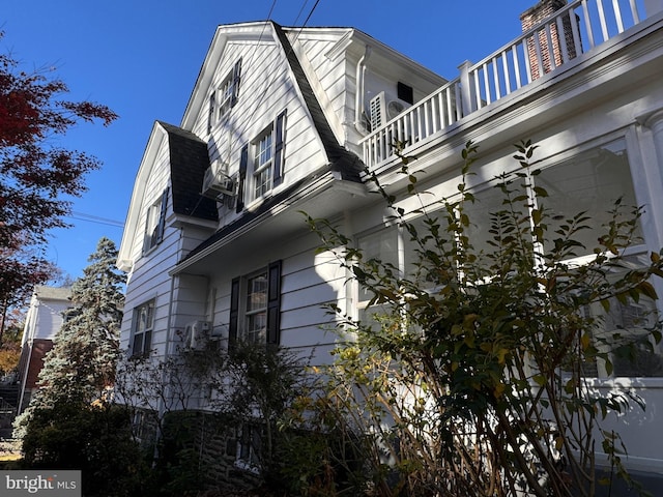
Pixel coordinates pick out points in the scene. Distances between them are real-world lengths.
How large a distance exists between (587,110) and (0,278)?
9.10 m

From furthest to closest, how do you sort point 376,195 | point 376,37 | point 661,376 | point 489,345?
point 376,37 → point 376,195 → point 661,376 → point 489,345

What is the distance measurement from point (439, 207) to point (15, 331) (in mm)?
34537

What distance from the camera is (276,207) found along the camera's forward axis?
5988mm

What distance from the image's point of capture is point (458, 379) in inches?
69.6

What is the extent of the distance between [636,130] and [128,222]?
1399 centimetres

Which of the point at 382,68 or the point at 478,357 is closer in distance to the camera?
the point at 478,357

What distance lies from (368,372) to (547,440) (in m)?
1.85

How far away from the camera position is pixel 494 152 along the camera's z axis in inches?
169

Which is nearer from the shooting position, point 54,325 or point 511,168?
point 511,168

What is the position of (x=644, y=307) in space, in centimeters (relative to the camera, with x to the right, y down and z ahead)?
(231, 43, 311)

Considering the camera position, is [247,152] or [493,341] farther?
[247,152]

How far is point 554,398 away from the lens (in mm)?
2012

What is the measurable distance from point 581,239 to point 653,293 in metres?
2.65

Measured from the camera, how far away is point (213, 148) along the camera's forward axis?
1072cm

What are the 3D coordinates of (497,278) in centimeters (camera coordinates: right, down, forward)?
(86, 15, 218)

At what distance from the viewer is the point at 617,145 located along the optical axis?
3436 mm

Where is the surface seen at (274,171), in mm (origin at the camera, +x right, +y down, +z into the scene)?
(-1024, -1374, 7512)

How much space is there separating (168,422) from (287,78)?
6582 mm

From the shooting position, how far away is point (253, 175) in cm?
847

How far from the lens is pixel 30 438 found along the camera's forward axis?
5309 millimetres

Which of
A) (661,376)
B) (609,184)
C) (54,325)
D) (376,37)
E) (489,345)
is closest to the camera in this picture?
(489,345)

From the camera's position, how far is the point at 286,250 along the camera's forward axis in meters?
6.90
